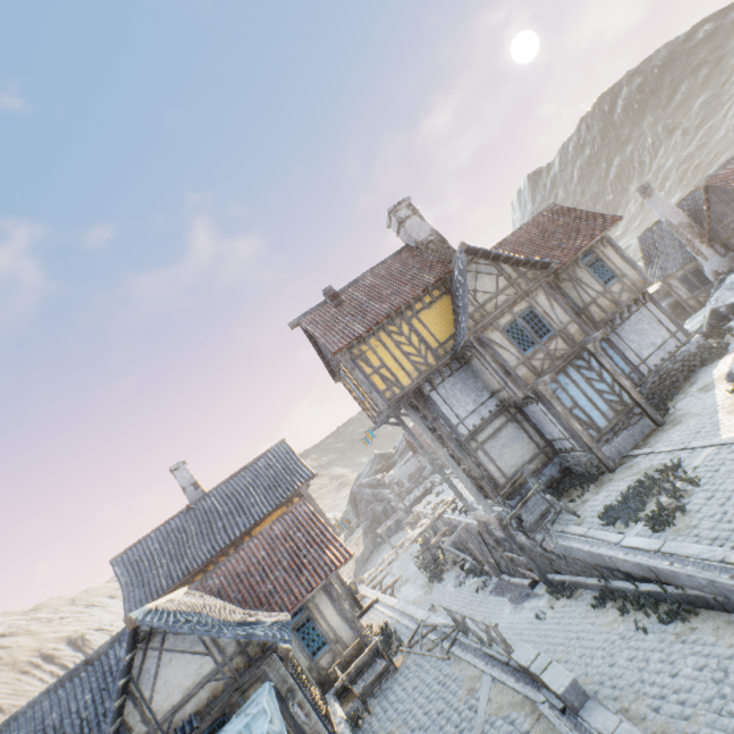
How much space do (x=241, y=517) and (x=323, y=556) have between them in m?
6.78

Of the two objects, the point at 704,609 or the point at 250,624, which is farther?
the point at 250,624

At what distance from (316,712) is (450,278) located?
51.8ft

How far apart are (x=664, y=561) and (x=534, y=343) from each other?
8.82 meters

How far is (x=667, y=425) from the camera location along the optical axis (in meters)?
14.9

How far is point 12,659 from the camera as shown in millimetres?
63554

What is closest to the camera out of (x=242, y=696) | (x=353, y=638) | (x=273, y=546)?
(x=242, y=696)

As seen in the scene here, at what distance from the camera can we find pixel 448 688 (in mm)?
10928

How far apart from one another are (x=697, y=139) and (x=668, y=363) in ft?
282

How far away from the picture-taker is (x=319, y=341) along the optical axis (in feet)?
65.9

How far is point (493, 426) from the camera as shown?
17.7 metres

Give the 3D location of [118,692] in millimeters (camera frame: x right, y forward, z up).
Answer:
(-5589, 10031, -7341)

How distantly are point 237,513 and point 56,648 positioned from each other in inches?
2563

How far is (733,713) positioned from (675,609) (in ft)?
10.9

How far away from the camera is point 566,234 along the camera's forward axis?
19.1 metres

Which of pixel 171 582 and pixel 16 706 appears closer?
pixel 171 582

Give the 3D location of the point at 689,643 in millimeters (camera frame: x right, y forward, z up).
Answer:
(6288, 8070, -5366)

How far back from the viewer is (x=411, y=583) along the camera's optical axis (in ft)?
107

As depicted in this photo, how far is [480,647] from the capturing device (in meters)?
11.2

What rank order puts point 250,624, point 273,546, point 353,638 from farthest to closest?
point 273,546
point 353,638
point 250,624

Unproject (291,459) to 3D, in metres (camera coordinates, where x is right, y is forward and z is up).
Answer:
(-4.22, 24.43, -5.23)

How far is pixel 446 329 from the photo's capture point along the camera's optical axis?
1815cm

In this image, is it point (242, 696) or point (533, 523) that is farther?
point (533, 523)
